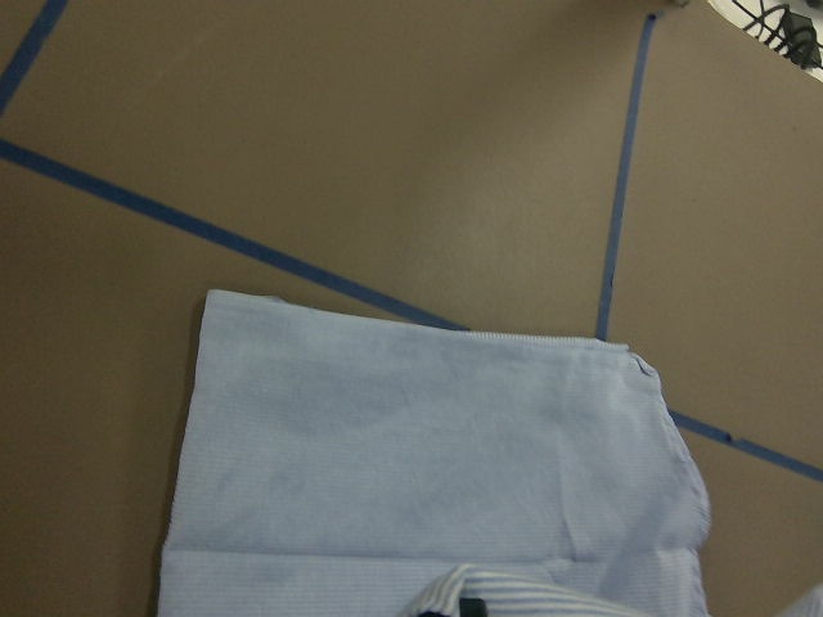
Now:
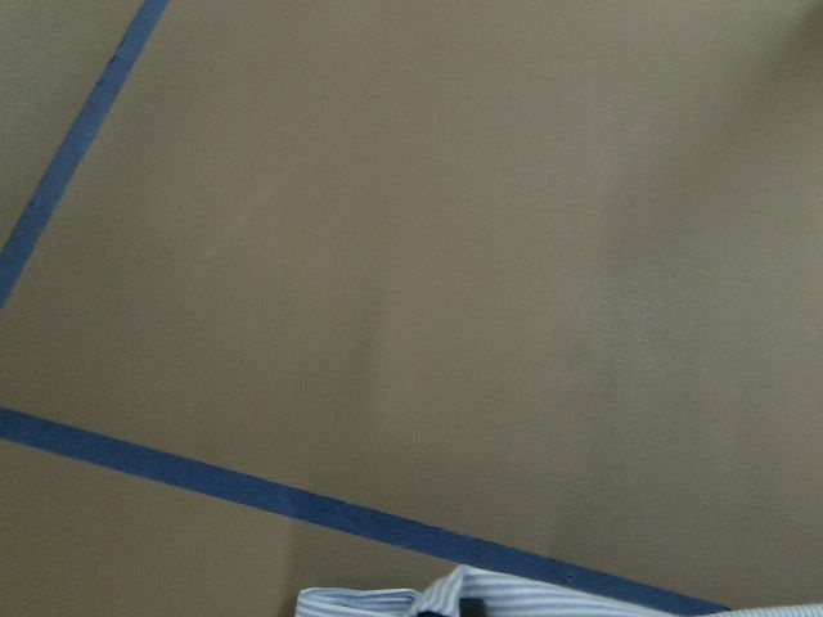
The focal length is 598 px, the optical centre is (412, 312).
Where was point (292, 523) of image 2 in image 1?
[207, 242]
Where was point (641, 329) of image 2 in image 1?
[444, 168]
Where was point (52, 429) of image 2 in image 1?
[50, 164]
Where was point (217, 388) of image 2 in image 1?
[162, 157]
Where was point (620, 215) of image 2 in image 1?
[442, 95]
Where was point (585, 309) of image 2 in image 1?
[409, 149]
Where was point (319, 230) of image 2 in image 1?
[236, 70]
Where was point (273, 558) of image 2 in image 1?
[193, 259]
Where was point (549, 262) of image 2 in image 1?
[390, 117]
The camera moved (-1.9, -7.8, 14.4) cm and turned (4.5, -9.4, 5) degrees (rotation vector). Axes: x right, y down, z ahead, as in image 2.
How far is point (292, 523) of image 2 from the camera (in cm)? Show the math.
Same point in image 1: (207, 242)
Lens distortion: small
Without the rotation = (207, 242) rotated by (-4.5, 9.4, -5) degrees = (309, 304)
Parallax in y = 304 - 523 = -219 px
Pixels from centre = 304 - 312 = -8 px
Depth = (focal length * move down - pixels from centre * move ahead) / parallax = (598 * (-7.8) - (-8) * 14.4) / (-219) = (-4664.4 - (-115.2)) / (-219) = -4549.2 / (-219) = 20.8 cm
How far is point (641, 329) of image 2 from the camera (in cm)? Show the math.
Same point in image 1: (444, 168)
Lens distortion: small
Without the rotation = (444, 168) rotated by (-4.5, 9.4, -5) degrees = (532, 208)
Parallax in y = 208 - 329 = -121 px
Pixels from centre = 208 - 312 = -104 px
Depth = (focal length * move down - pixels from centre * move ahead) / parallax = (598 * (-7.8) - (-104) * 14.4) / (-121) = (-4664.4 - (-1497.6)) / (-121) = -3166.8 / (-121) = 26.2 cm
